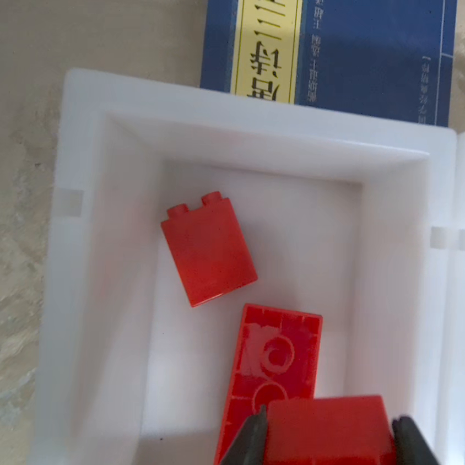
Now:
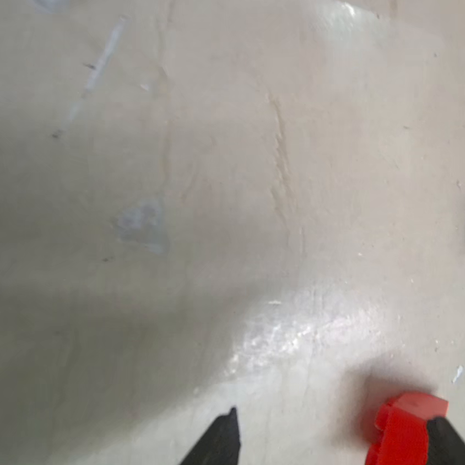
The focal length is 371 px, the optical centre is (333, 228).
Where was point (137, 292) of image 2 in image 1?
out of view
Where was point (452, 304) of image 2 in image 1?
out of view
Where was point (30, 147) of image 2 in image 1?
out of view
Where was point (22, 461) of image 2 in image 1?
out of view
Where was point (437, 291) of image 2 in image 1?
out of view
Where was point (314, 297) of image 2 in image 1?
out of view
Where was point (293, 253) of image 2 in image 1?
out of view
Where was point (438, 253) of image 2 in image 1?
out of view
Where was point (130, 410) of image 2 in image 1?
out of view
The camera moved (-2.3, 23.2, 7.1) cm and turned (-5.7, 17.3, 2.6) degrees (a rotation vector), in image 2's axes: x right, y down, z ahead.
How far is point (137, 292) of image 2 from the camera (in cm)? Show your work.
Match in image 1: out of view, so can't triangulate
Depth ≈ 12.2 cm
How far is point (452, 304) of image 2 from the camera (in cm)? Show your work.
Match in image 1: out of view, so can't triangulate
Depth ≈ 19.5 cm
